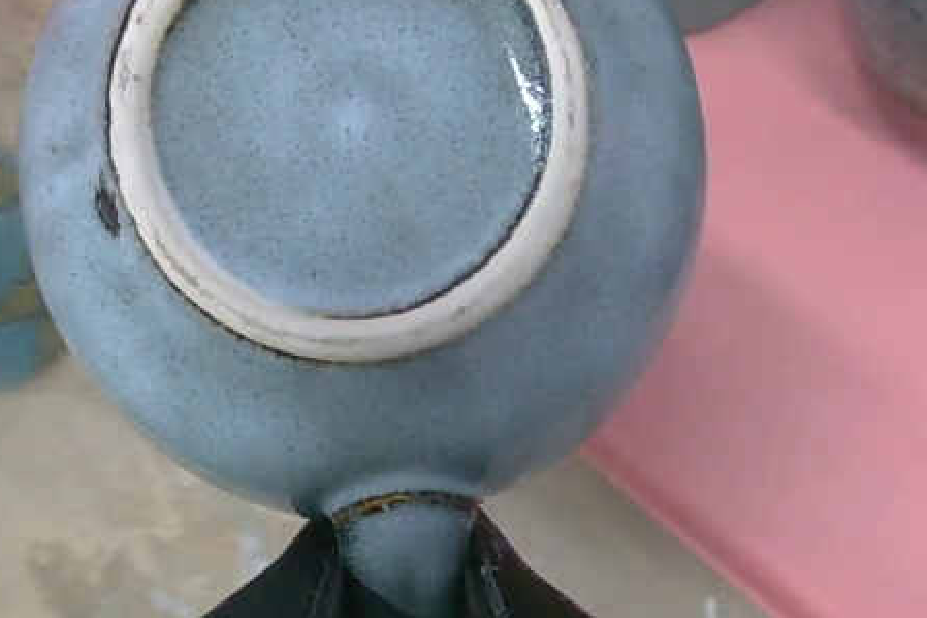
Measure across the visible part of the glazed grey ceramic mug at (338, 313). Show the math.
Physical span ≈ 7.8 cm
Opposite edges: (52, 313), (672, 313)
Span in pixels = 672 - 52 = 620 px
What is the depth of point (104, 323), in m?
0.096
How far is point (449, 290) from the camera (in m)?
0.089
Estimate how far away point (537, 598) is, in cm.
9.5
